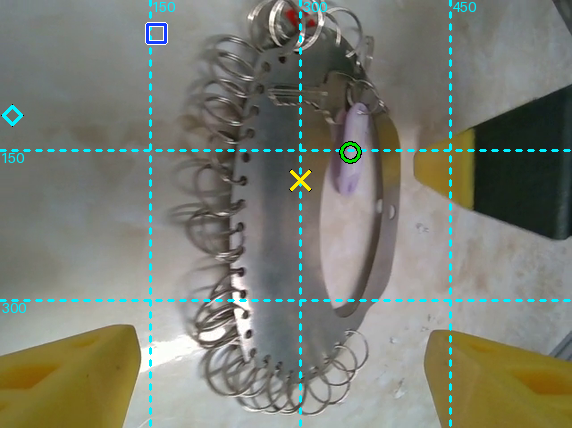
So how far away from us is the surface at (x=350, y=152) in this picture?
approx. 18.8 cm

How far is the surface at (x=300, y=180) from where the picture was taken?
approx. 17.0 cm

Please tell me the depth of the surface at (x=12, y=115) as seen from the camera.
approx. 10.3 cm

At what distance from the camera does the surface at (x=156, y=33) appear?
approx. 12.6 cm

